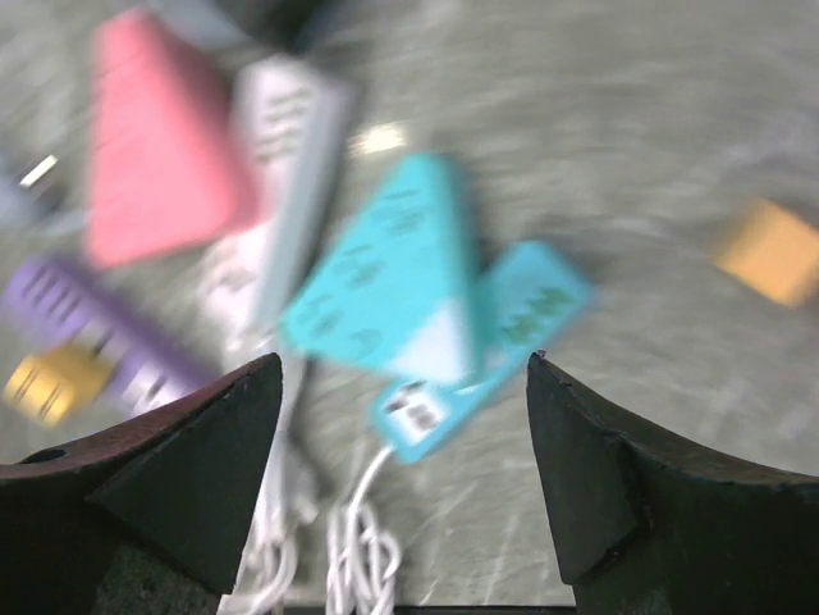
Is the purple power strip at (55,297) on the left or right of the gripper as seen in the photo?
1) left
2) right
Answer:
1)
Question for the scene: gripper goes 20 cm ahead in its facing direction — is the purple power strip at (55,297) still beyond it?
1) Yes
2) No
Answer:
2)
